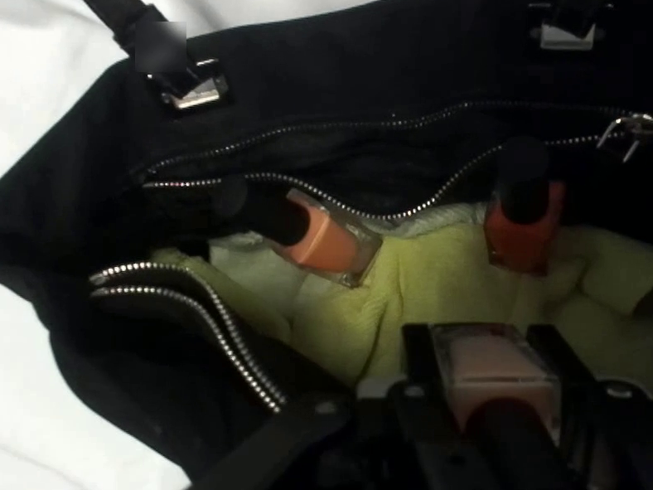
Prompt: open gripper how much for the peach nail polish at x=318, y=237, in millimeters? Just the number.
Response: 26

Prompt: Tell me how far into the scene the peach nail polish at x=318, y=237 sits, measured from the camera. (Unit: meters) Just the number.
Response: 0.243

